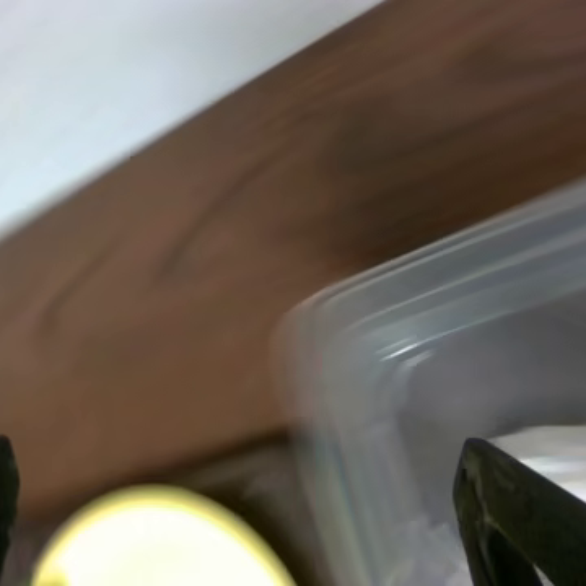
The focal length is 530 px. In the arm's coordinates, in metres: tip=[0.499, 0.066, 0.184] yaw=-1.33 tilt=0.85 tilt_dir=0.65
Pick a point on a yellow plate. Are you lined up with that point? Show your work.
Yellow plate: at (153, 536)
Where the gripper would land if lowered straight down: (389, 478)
Offset right in the picture ~ -0.126 m
Offset up in the picture ~ -0.032 m
Picture right, in the arm's axes = (cos(yaw), sin(yaw)) = (cos(-1.33), sin(-1.33)) = (0.238, -0.971)
Picture up, in the arm's axes = (-sin(yaw), cos(yaw)) = (0.971, 0.238)
Move = offset right * picture right + offset up * picture up = -0.126 * (0.238, -0.971) + (-0.032) * (0.971, 0.238) = (-0.061, 0.115) m
Target = tip + move = (0.499, 0.066) + (-0.061, 0.115) = (0.438, 0.181) m
Length of the move = sqrt((-0.061)**2 + 0.115**2) = 0.130 m
Lined up (within 0.02 m)? 0.130 >= 0.02, so no
